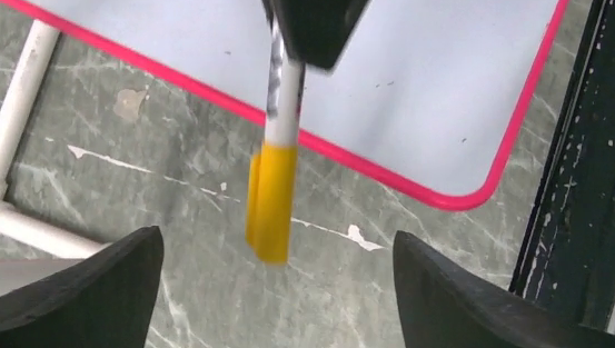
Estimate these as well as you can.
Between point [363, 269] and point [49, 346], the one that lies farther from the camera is point [363, 269].
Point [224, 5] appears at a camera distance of thirty centimetres.
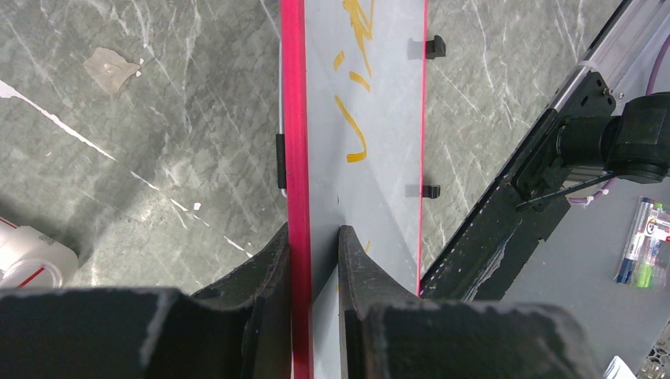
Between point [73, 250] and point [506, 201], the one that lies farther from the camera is point [506, 201].
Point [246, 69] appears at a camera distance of thirty-one centimetres.
